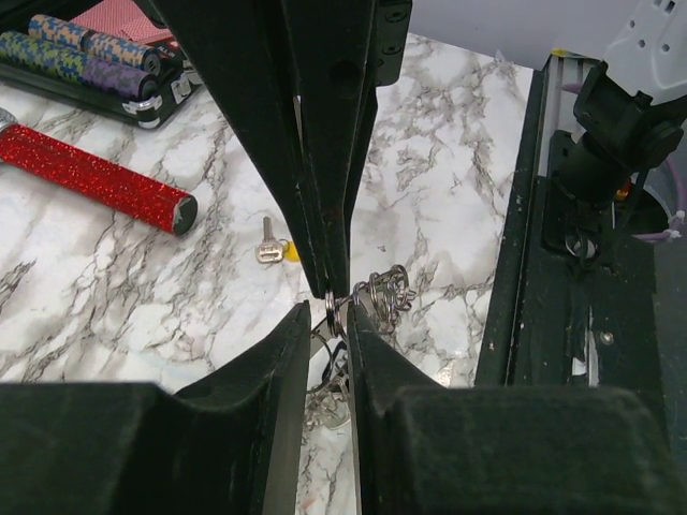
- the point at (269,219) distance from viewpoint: 40.2 cm
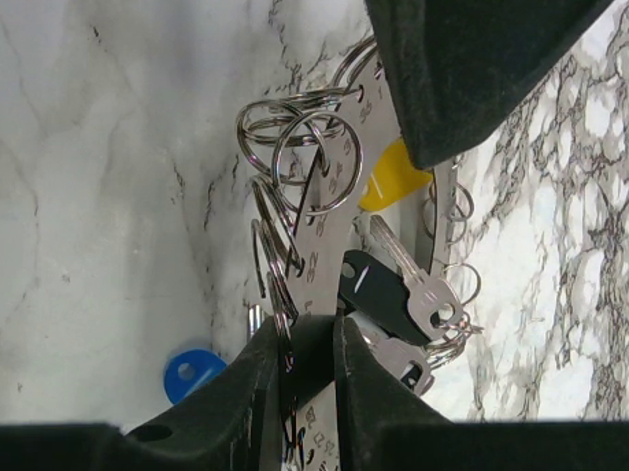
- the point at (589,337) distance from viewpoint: 28.6 cm
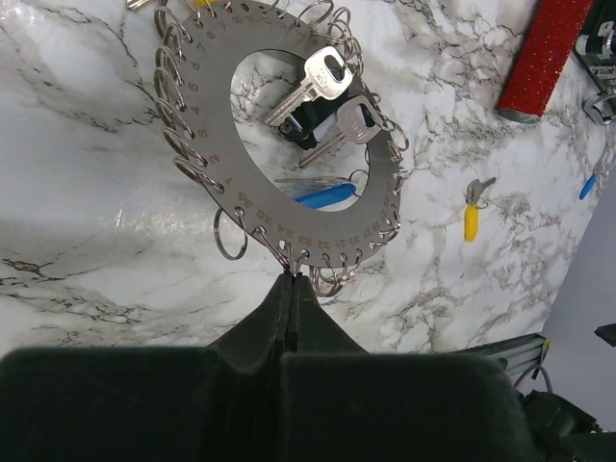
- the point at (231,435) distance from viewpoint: 4.9 cm
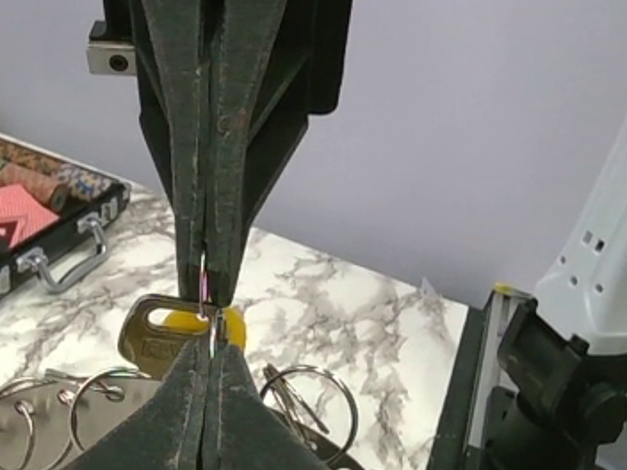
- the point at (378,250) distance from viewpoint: 86.1 cm
